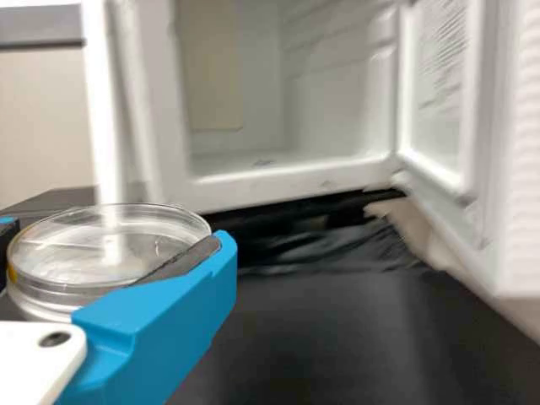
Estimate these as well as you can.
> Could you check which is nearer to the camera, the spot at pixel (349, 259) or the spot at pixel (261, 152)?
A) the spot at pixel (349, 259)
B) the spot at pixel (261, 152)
A
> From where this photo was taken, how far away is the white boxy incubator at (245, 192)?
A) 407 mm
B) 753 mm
A
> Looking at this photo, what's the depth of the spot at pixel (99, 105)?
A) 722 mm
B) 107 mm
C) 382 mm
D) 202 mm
C
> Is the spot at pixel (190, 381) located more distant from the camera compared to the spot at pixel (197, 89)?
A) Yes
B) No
B
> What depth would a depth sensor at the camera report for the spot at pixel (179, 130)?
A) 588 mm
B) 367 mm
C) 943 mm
B
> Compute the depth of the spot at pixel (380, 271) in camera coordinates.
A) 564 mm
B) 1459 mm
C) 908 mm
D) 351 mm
D
